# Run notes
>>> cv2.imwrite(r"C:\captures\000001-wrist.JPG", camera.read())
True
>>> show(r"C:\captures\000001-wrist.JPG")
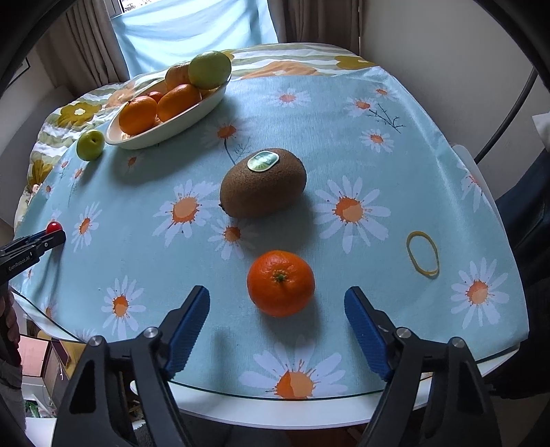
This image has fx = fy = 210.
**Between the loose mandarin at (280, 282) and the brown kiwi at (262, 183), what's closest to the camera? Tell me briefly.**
It's the loose mandarin.

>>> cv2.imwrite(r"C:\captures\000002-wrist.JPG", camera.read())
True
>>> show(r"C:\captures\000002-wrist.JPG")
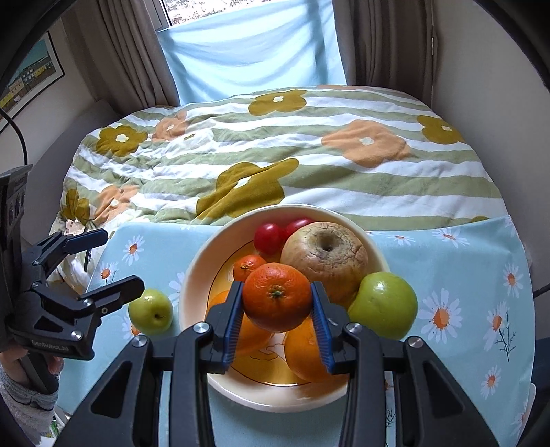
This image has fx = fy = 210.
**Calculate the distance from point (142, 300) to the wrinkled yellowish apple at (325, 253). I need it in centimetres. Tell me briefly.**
Roughly 18.7 centimetres in a straight line.

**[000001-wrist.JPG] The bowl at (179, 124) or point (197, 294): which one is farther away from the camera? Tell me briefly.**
Probably the bowl at (179, 124).

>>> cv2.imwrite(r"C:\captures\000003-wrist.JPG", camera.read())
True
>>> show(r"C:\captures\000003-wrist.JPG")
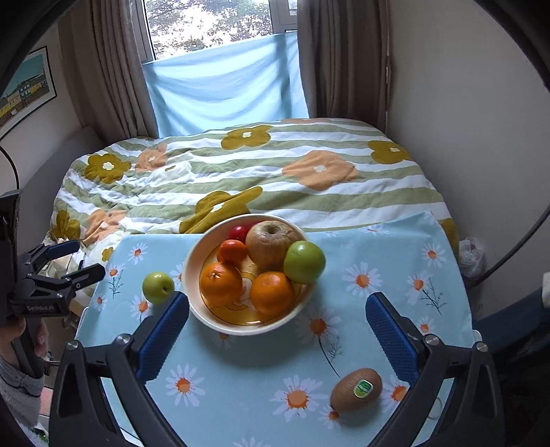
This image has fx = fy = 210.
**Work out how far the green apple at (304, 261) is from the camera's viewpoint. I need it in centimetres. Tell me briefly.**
Close to 24.1 centimetres.

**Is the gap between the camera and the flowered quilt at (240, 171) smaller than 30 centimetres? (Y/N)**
N

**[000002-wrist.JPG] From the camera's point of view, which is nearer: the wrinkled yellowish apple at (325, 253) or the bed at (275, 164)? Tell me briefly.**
Should be the wrinkled yellowish apple.

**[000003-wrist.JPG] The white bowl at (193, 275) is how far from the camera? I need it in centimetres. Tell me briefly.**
The camera is 30.7 centimetres from the white bowl at (193, 275).

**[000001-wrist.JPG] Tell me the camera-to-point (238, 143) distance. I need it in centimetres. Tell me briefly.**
Approximately 20.0 centimetres.

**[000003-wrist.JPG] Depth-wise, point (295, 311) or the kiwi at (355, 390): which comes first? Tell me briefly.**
the kiwi at (355, 390)

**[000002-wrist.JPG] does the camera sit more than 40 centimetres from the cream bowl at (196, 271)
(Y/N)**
N

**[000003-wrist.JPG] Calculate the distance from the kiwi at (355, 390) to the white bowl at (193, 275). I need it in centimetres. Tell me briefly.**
It comes to 27.7 centimetres.

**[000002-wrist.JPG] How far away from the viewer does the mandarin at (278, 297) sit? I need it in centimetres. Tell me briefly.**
The camera is 9.9 centimetres from the mandarin at (278, 297).

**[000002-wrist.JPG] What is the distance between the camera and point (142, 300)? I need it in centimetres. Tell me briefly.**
It's 18.1 centimetres away.

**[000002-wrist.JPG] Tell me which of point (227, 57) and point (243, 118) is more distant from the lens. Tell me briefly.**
It would be point (227, 57).

